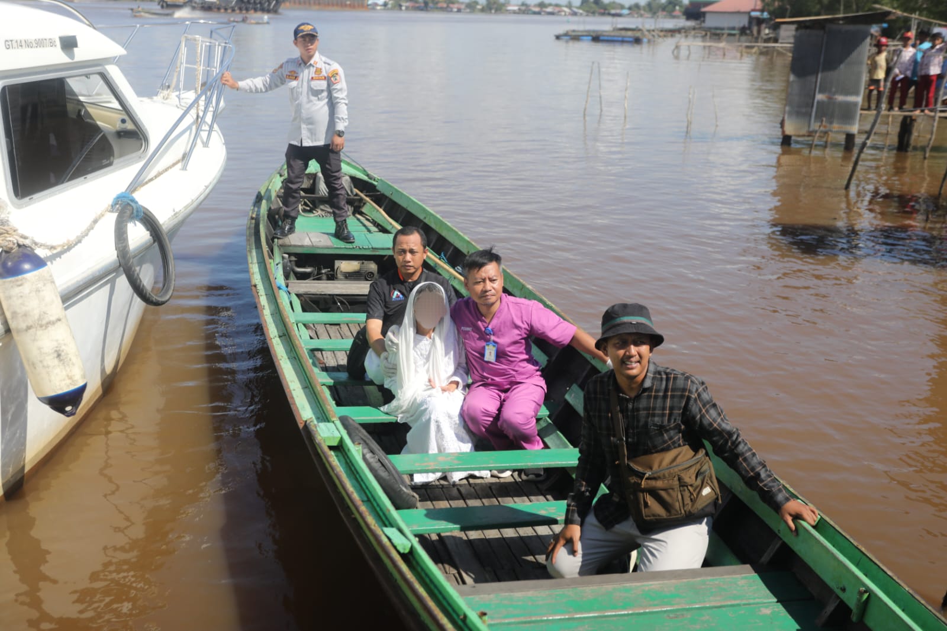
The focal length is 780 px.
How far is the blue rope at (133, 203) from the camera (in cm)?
555.1
